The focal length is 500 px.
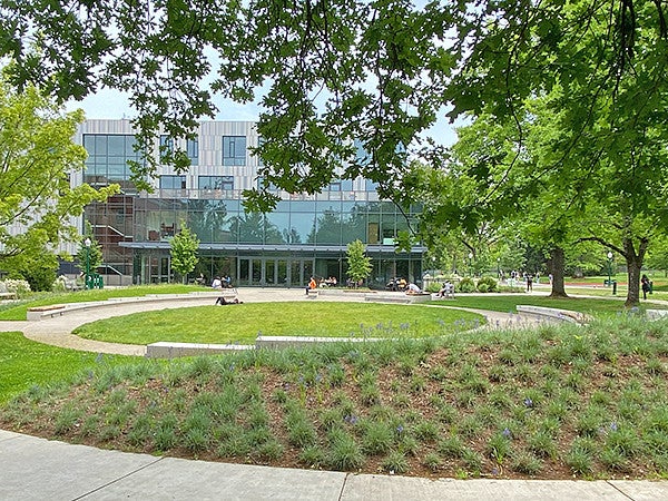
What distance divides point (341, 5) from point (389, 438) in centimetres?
485

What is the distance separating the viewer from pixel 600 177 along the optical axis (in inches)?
213

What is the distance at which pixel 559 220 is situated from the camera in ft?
18.0

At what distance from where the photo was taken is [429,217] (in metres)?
4.30

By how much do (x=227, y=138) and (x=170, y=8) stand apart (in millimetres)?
46028

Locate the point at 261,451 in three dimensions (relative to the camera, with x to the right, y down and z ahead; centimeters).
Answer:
(-67, 184, 459)

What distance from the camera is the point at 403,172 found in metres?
5.49

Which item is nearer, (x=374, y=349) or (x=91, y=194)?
(x=374, y=349)

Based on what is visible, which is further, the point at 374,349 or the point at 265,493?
the point at 374,349

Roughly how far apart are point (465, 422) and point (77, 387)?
501 centimetres

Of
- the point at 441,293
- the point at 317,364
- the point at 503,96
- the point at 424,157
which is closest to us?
the point at 503,96

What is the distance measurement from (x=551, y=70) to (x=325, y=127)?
243cm

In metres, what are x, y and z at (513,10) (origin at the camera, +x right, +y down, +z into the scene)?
(1.61, -2.16, 4.67)

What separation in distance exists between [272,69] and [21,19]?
9.09 feet

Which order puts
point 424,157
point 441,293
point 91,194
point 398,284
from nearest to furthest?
point 424,157 → point 91,194 → point 441,293 → point 398,284

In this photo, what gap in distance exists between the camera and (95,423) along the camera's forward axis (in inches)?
205

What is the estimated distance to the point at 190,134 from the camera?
6.83 metres

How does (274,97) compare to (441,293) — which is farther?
(441,293)

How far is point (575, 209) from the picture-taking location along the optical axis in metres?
5.29

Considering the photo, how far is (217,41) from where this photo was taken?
20.9 ft

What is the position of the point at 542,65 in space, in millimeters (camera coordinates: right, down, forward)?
(1966, -1754, 4912)

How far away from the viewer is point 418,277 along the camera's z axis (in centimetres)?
4487

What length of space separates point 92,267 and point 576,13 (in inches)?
1580
